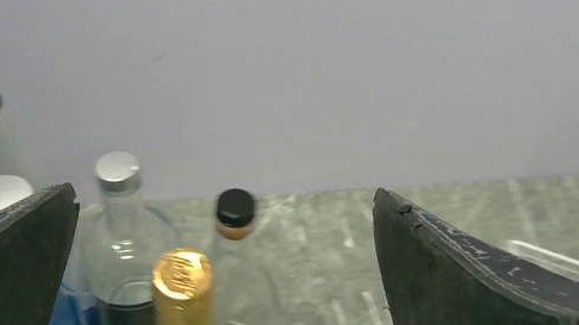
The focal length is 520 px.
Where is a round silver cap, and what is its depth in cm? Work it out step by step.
Position in the image: (117, 168)
Endpoints: (95, 172), (138, 172)
Apparent size = 138 - 95 = 43 px
True size: about 3.2 cm
Depth = focal length * true size / apparent size = 520 * 3.2 / 43 = 38.7 cm
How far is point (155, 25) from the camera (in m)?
0.527
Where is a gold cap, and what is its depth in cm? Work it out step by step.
Position in the image: (184, 273)
Endpoints: (155, 307), (213, 306)
Apparent size = sqrt((213 - 155)^2 + (307 - 306)^2) = 58 px
True size: about 2.6 cm
Depth = focal length * true size / apparent size = 520 * 2.6 / 58 = 23.3 cm
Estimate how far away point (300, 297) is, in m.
0.587
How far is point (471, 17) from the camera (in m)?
0.568
